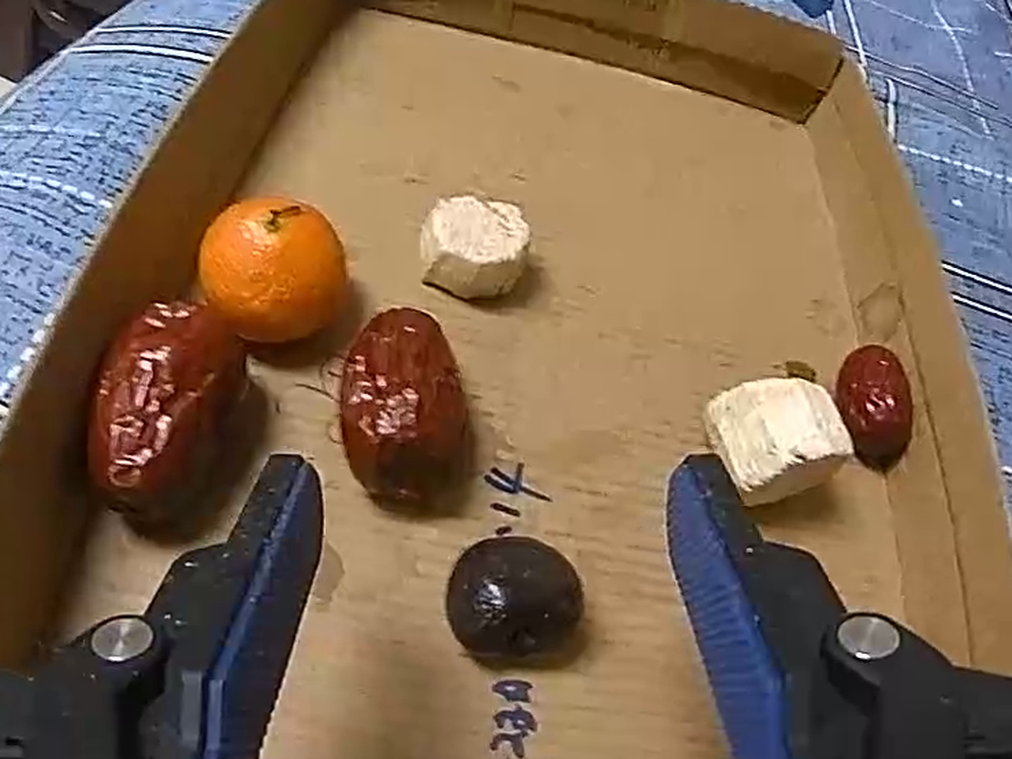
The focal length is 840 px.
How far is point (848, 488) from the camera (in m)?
0.200
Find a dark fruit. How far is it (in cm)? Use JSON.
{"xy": [512, 596], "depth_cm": 14.6}
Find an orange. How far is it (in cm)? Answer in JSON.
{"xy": [272, 268], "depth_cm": 18.1}
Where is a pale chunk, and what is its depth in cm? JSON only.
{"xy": [776, 439], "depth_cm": 17.4}
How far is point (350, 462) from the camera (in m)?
0.166
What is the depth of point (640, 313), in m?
0.228
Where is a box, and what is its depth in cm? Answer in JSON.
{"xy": [906, 211], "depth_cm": 24.0}
